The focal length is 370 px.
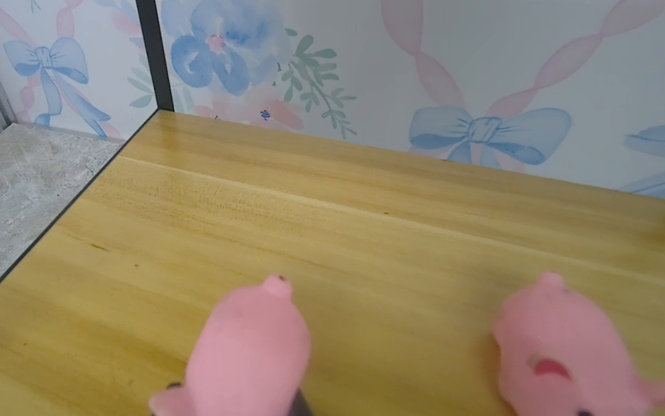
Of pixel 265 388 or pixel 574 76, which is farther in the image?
pixel 574 76

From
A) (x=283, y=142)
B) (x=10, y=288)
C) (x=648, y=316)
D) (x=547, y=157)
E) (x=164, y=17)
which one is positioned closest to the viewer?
(x=10, y=288)

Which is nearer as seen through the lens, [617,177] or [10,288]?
[10,288]

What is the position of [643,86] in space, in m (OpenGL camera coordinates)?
(0.263, 0.103, -0.411)

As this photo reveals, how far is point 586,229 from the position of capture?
0.658 feet

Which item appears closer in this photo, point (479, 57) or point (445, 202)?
point (445, 202)

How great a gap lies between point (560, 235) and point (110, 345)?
19.3 centimetres

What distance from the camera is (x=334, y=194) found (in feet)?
0.631

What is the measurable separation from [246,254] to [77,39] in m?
0.453

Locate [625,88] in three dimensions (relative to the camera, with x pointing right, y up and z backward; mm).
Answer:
(252, 102, -414)

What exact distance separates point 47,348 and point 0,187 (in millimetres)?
424

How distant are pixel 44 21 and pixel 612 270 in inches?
23.02

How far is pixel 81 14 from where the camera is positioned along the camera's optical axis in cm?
39.3

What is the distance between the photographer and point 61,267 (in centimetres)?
13.5

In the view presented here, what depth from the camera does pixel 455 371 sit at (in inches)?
5.54

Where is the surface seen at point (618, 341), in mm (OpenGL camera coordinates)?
(76, -35, -131)

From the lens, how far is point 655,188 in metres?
0.474

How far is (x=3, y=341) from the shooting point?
111mm

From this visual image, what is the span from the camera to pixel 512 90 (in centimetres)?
42.2

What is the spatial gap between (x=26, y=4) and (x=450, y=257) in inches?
21.88

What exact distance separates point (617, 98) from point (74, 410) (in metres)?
0.485

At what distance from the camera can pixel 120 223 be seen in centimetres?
15.7

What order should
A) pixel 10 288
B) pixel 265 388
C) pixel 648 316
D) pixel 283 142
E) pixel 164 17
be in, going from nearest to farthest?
pixel 265 388 → pixel 10 288 → pixel 648 316 → pixel 283 142 → pixel 164 17
